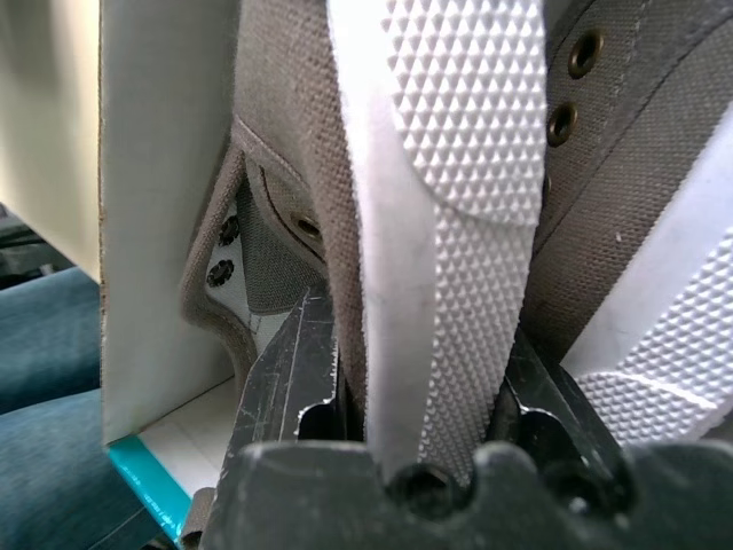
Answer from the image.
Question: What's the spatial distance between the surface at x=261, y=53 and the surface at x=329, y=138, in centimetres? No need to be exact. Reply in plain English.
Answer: Around 2 cm, point to point.

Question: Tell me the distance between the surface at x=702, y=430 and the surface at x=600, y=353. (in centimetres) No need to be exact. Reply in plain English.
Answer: About 2 cm, straight-line.

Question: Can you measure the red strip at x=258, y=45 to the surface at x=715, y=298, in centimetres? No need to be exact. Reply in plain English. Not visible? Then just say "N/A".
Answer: N/A

